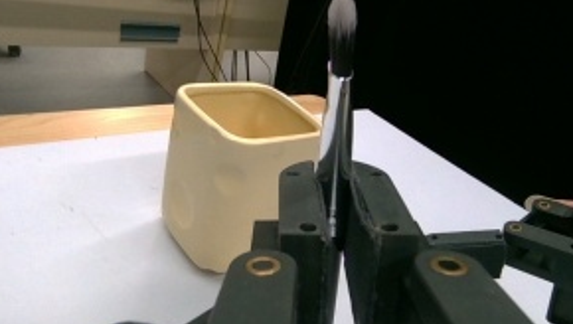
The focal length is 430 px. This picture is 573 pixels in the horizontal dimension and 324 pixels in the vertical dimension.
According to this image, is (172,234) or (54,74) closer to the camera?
(172,234)

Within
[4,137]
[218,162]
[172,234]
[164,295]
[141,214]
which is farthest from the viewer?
[4,137]

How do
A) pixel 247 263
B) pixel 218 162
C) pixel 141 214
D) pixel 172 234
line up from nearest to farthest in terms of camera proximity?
pixel 247 263 < pixel 218 162 < pixel 172 234 < pixel 141 214

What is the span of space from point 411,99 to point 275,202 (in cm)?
110.7

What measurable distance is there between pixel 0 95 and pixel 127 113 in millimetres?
1463

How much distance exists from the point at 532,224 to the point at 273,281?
18.5 centimetres

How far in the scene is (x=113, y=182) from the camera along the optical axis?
0.355 metres

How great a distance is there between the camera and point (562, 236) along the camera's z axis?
183 millimetres

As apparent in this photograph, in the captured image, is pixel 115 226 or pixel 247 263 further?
pixel 115 226

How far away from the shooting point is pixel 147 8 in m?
1.445

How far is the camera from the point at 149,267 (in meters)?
0.286

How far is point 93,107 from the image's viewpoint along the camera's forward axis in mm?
1727

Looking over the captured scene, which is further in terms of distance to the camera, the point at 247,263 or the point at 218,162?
the point at 218,162

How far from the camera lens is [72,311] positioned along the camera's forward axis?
244mm

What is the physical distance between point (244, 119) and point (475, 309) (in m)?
0.277

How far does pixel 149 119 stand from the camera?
499 mm

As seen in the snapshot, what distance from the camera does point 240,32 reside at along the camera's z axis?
1.718m

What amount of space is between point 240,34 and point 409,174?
53.75 inches

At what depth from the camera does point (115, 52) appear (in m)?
2.301

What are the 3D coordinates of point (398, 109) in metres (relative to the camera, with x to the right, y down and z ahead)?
(0.348, -0.163, 1.344)

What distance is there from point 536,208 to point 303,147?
0.426 ft

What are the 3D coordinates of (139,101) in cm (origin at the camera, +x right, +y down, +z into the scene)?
(-64.1, -26.2, 187.4)

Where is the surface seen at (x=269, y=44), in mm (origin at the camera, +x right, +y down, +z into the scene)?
(-72, -501, 1846)
